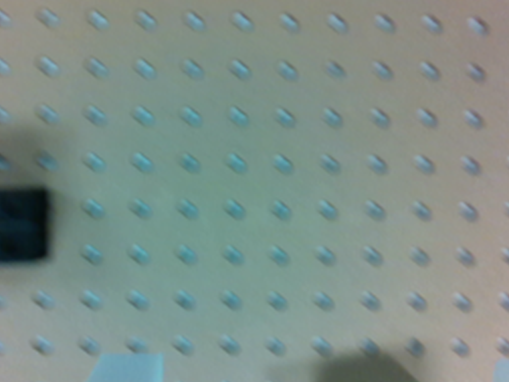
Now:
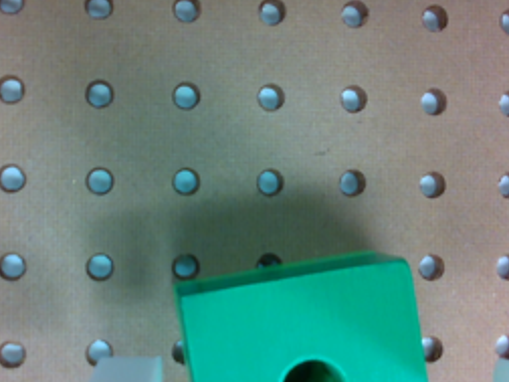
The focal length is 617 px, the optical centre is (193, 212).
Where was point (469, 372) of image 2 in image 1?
out of view
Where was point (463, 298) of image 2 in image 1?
out of view
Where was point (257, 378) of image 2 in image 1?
out of view
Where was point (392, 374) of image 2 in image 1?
out of view
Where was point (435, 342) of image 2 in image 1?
out of view
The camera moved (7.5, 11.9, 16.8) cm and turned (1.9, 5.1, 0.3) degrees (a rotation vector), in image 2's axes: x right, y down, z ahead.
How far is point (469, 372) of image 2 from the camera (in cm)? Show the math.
Same point in image 1: out of view, so can't triangulate
Depth by eye ≈ 18.8 cm
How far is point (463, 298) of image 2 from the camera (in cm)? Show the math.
Same point in image 1: out of view, so can't triangulate
Depth by eye ≈ 18.8 cm
